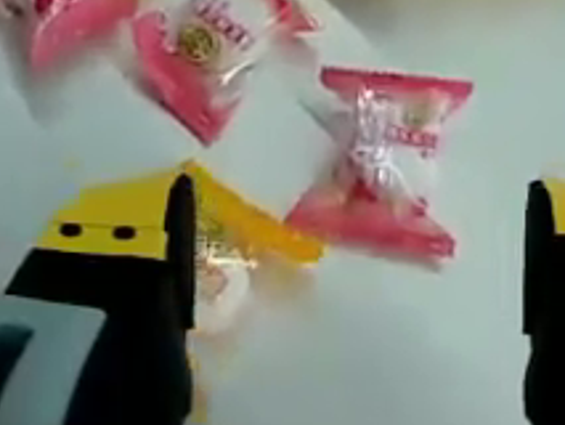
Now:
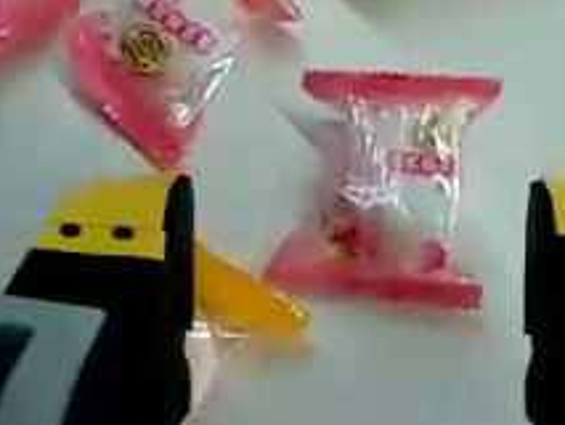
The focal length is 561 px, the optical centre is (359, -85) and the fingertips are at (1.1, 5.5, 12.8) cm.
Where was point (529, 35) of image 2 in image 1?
[498, 57]
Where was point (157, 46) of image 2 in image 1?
[208, 42]
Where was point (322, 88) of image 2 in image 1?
[335, 82]
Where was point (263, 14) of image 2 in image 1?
[288, 25]
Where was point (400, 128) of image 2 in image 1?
[396, 114]
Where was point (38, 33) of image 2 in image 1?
[101, 27]
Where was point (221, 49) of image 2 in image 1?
[255, 49]
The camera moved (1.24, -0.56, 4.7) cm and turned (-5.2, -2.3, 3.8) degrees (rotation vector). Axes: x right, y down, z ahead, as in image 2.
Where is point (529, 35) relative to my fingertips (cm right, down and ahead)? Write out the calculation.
Match in image 1: (498, 57)
Lens distortion: small
With the camera's turn undone = (498, 57) rotated by (5.2, 2.3, -3.8) degrees = (527, -5)
Parallax in y = -5 - 35 = -40 px
Pixels from centre = -5 - (-85) = 80 px
Depth = (focal length * move down - pixels from centre * move ahead) / parallax = (561 * (-0.56) - 80 * 4.7) / (-40) = (-314.16 - 376) / (-40) = -690.16 / (-40) = 17.3 cm
Right of the camera ≈ 5.5 cm
Down from the camera ≈ 3.9 cm
From the fingertips = (right, down, depth) - fingertips = (5.5, 3.9, 17.3) - (1.1, 5.5, 12.8) = (4.4, -1.6, 4.5) cm
Between the fingers? no
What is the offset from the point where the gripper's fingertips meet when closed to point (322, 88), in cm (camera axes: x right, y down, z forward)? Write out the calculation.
Match in image 1: (335, 82)
Lens distortion: small
With the camera's turn undone = (335, 82) rotated by (5.2, 2.3, -3.8) degrees = (367, 28)
Parallax in y = 28 - 88 = -60 px
Pixels from centre = 28 - (-85) = 113 px
Depth = (focal length * move down - pixels from centre * move ahead) / parallax = (561 * (-0.56) - 113 * 4.7) / (-60) = (-314.16 - 531.1) / (-60) = -845.26 / (-60) = 14.1 cm
Right of the camera ≈ -1.0 cm
Down from the camera ≈ 4.5 cm
From the fingertips = (right, down, depth) - fingertips = (-1.0, 4.5, 14.1) - (1.1, 5.5, 12.8) = (-2.1, -1.0, 1.3) cm
Between the fingers? maybe
